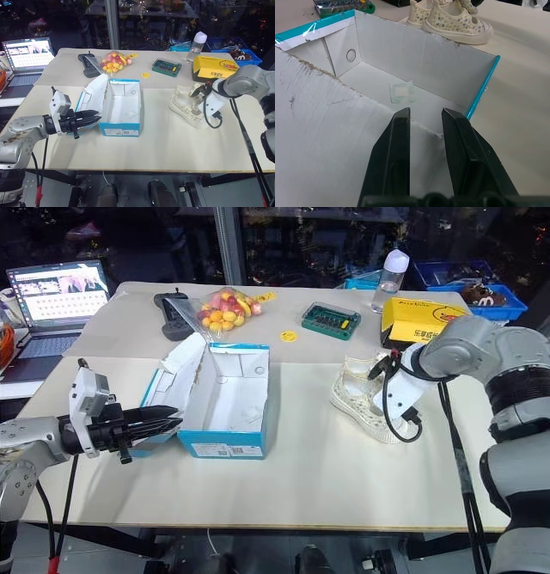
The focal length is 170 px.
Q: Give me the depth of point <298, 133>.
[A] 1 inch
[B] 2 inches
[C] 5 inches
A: C
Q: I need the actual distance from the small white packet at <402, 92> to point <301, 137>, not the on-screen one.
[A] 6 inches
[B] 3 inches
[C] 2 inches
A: A
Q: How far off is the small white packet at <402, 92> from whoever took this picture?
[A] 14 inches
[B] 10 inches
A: B
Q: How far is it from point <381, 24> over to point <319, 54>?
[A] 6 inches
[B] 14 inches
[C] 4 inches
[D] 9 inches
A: C
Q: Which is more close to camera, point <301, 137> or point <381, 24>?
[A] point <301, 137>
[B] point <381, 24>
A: A
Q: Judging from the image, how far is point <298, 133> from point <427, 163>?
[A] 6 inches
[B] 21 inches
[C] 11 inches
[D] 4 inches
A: D
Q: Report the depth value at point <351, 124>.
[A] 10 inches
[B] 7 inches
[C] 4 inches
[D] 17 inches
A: C
